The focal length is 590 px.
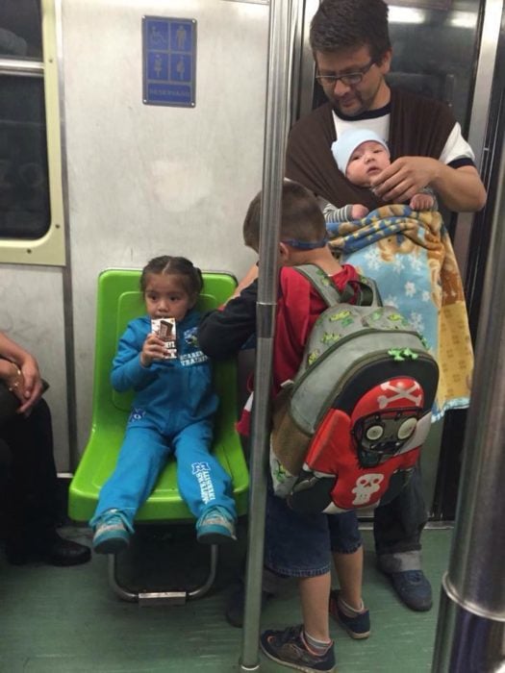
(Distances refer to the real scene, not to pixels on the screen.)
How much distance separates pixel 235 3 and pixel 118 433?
158 cm

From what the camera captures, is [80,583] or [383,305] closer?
[383,305]

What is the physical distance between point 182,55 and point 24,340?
1.21 meters

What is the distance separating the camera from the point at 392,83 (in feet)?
7.07

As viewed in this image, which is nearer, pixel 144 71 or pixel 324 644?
pixel 324 644

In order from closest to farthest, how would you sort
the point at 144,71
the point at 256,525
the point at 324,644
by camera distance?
the point at 256,525 < the point at 324,644 < the point at 144,71

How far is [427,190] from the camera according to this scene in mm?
1842

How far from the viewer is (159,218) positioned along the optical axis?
87.9 inches

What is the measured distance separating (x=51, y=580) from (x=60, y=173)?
146 cm

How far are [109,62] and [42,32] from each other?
0.23 metres

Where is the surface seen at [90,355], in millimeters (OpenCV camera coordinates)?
(-641, 74, 2350)

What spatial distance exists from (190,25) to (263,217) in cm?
117

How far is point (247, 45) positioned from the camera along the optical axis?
82.1 inches

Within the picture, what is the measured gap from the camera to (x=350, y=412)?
1.31 metres

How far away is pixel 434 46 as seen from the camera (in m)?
2.14

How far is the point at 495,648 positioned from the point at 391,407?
3.03 feet

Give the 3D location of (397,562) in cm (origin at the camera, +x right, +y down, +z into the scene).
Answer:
(54, 84, 219)

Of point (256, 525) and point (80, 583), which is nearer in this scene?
point (256, 525)

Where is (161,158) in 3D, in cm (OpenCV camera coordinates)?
(-33, -65, 217)

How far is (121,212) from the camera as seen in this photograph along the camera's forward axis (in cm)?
221

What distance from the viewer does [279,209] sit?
1226 mm

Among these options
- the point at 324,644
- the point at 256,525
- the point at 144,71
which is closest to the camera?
the point at 256,525

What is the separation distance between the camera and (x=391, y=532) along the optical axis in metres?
2.21
